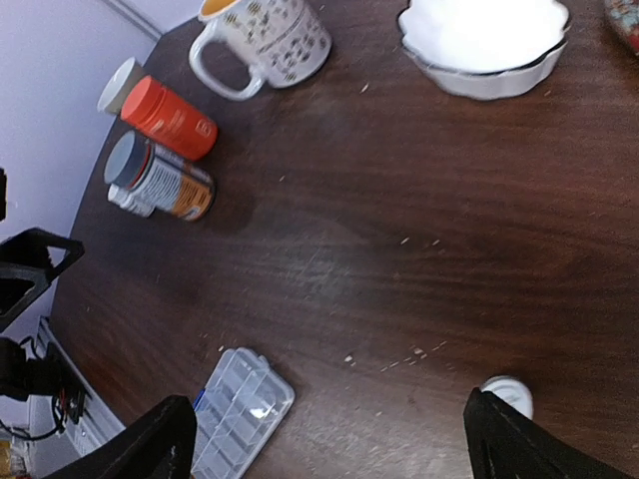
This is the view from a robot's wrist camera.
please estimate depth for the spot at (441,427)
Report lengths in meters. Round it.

0.18 m

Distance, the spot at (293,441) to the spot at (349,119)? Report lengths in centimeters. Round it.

27 cm

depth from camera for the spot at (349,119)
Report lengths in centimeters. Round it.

29 cm

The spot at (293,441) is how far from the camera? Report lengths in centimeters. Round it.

22 cm

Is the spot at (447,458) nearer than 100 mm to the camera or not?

No

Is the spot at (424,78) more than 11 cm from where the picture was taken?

Yes

